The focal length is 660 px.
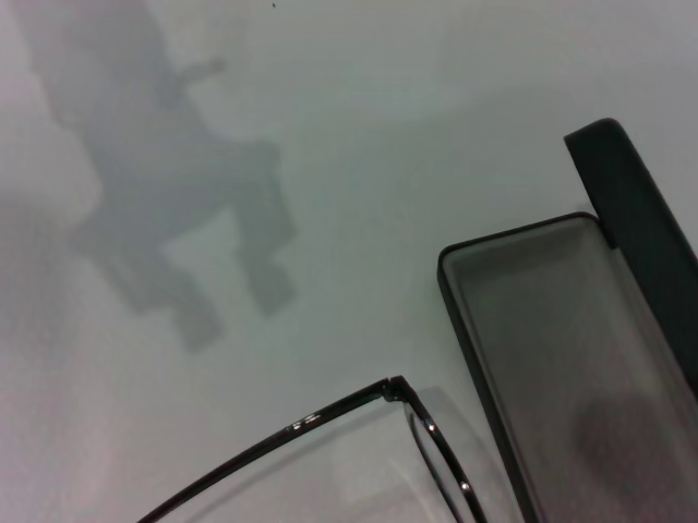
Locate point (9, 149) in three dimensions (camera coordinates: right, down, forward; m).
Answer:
(-0.149, -0.049, 0.286)

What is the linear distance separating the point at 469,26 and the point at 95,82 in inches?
6.79

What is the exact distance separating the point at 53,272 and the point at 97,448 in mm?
74

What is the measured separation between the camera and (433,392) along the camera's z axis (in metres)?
0.235

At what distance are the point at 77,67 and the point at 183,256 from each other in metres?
0.111

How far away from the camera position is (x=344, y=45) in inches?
12.10

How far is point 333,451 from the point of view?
228mm

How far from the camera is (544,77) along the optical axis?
296 mm

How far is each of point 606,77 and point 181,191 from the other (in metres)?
0.192

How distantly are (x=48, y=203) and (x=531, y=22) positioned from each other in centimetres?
22.9

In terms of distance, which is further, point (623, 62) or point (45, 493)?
point (623, 62)

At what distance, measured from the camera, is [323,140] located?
0.934 ft

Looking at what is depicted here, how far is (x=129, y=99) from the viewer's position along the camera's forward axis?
29.4 centimetres

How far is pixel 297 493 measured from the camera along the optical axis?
0.222 meters

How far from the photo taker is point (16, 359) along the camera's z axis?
9.72 inches

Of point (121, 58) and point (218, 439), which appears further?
point (121, 58)

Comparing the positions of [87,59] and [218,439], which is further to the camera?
[87,59]

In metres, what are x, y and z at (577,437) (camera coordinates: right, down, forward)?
(0.073, 0.058, 0.221)

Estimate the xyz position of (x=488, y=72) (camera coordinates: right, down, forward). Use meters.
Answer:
(0.059, -0.086, 0.299)

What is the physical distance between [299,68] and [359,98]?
0.033 meters

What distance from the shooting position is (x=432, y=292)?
0.253 m
